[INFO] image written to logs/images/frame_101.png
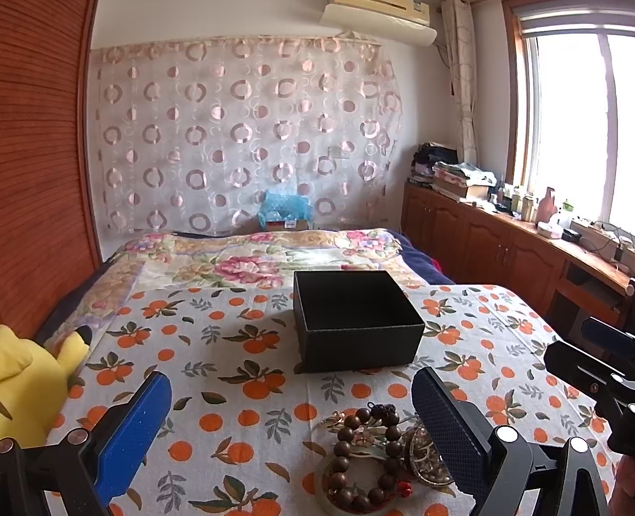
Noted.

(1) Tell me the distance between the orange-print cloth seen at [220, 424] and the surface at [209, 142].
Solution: Close to 2.05 m.
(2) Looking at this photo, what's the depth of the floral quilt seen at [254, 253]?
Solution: 1.35 m, roughly.
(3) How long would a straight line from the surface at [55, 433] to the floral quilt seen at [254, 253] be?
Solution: My estimate is 1.20 m.
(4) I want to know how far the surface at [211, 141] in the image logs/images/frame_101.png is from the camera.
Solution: The surface at [211, 141] in the image logs/images/frame_101.png sits about 1.90 m away.
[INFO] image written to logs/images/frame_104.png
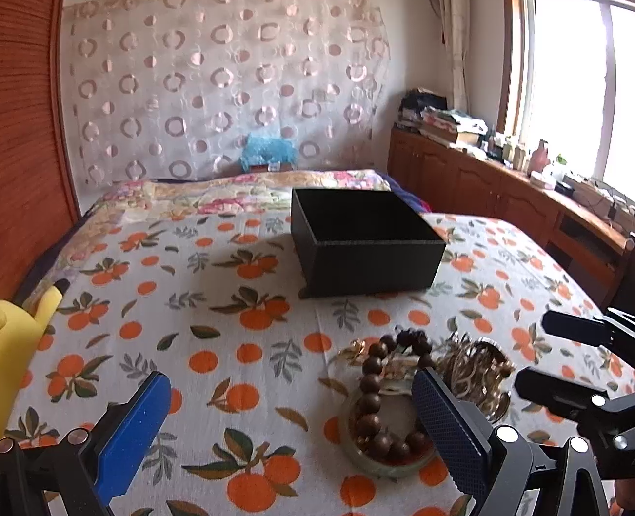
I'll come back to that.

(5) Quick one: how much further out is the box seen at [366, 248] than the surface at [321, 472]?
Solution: 0.11 m.
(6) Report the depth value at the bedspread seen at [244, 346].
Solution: It's 0.22 m away.
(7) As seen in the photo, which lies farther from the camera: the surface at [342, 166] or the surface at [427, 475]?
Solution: I'd go with the surface at [342, 166].
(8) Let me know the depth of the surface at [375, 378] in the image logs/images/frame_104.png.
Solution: Approximately 0.18 m.
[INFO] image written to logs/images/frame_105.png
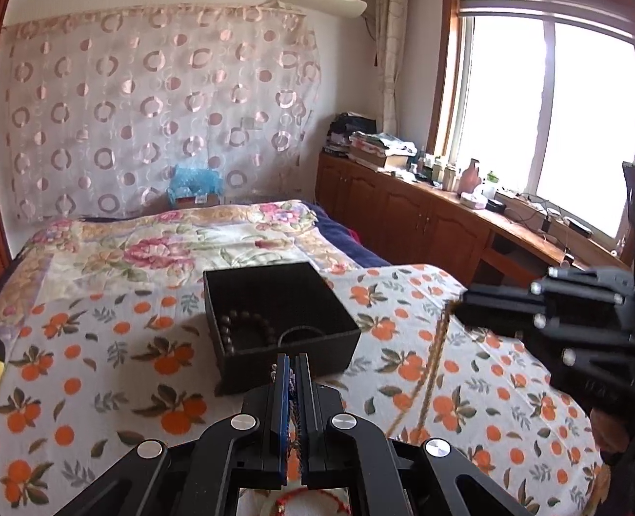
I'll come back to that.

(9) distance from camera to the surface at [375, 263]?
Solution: The camera is 1.18 m from the surface at [375, 263].
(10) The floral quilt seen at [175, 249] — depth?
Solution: Somewhere near 1.06 m.
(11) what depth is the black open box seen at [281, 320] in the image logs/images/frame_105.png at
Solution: It's 0.34 m away.
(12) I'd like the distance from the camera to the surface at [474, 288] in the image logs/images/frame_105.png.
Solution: Looks like 0.16 m.
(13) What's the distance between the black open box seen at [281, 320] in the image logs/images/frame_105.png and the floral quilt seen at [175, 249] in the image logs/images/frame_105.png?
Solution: roughly 0.88 m
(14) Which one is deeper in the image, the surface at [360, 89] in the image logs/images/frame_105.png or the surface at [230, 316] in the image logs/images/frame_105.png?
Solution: That would be the surface at [360, 89] in the image logs/images/frame_105.png.
